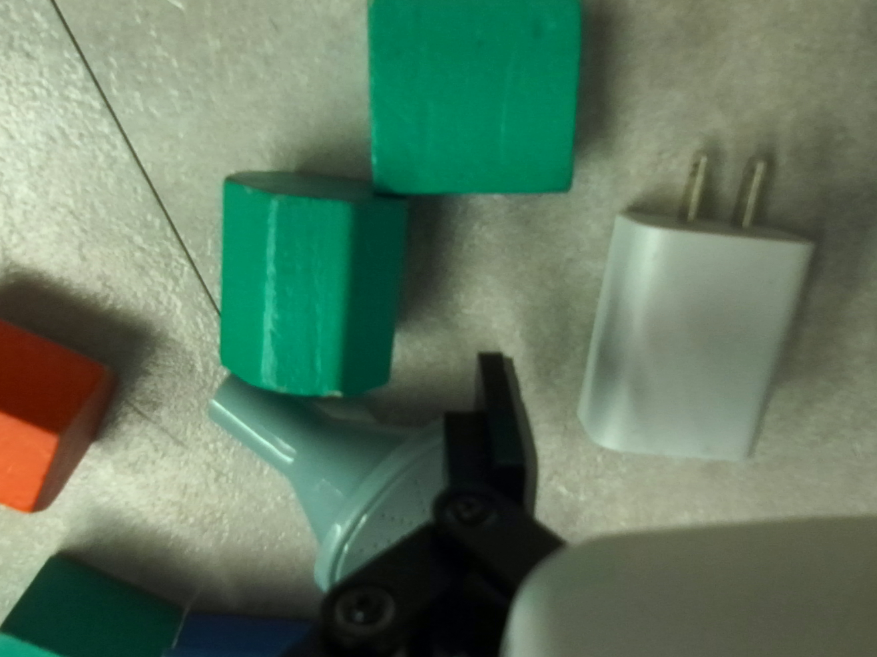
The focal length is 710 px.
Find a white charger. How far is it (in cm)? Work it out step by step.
Location: (700, 334)
Edge pixels: (602, 284), (791, 322)
Apparent span = sqrt((791 - 602)^2 + (322 - 284)^2) = 193 px
Real span: about 4.2 cm
Depth = focal length * real span / apparent span = 710 * 4.2 / 193 = 15.5 cm
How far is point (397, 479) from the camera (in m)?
0.15
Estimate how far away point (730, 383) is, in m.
0.16
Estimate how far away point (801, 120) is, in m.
0.17
